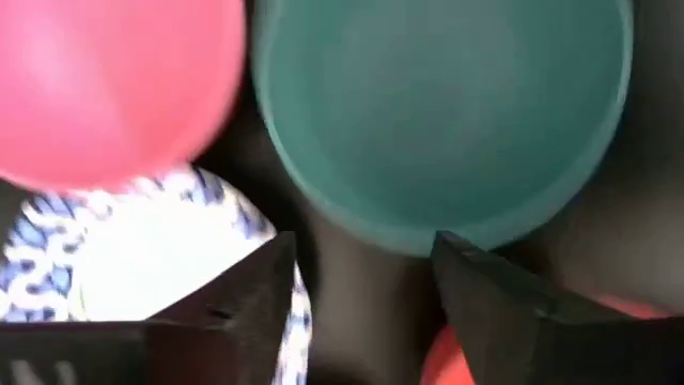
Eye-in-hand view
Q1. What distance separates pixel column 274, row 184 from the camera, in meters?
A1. 0.226 meters

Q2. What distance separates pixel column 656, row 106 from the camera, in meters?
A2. 0.199 meters

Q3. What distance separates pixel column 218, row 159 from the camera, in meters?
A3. 0.223 meters

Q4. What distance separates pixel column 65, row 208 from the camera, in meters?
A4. 0.194 meters

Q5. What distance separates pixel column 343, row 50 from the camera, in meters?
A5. 0.184 meters

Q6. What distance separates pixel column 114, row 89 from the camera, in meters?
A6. 0.199 meters

